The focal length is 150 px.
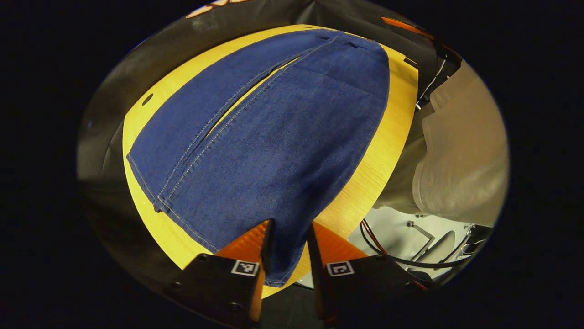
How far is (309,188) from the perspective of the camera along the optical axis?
0.132 meters

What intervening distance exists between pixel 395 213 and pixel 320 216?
111.9 cm

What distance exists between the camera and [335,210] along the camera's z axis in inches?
5.02

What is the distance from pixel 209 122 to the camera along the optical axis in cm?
15.9

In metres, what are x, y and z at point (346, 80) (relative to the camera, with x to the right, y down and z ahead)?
(0.083, -0.149, 0.173)

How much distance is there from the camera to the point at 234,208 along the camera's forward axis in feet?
0.418

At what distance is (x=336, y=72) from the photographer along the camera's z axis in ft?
0.589

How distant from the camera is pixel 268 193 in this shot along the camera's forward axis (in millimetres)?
132

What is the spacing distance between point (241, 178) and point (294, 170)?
53mm

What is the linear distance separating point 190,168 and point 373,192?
0.670ft

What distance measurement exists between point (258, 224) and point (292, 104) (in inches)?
6.02

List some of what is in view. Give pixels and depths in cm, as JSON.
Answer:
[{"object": "yellow wooden table", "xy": [383, 151], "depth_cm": 14.3}]

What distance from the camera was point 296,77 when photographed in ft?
0.574

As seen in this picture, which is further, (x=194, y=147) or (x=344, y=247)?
(x=194, y=147)

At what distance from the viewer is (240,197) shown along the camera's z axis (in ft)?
0.428

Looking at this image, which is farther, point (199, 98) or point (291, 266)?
point (199, 98)

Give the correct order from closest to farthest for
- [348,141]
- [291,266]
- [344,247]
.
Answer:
[344,247], [291,266], [348,141]

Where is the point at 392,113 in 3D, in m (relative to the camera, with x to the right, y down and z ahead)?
(0.144, -0.087, 0.161)
